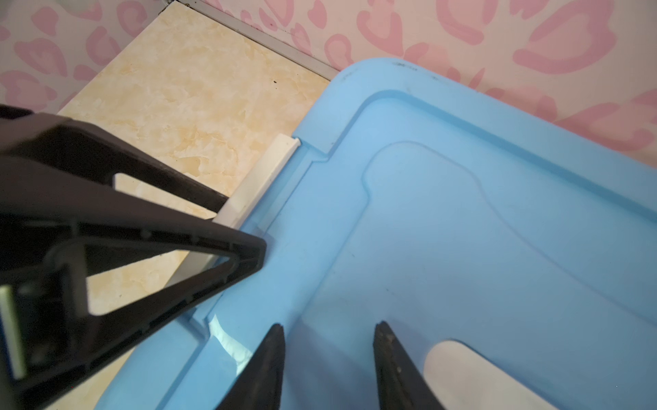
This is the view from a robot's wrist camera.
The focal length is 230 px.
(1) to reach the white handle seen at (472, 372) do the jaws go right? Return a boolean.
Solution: True
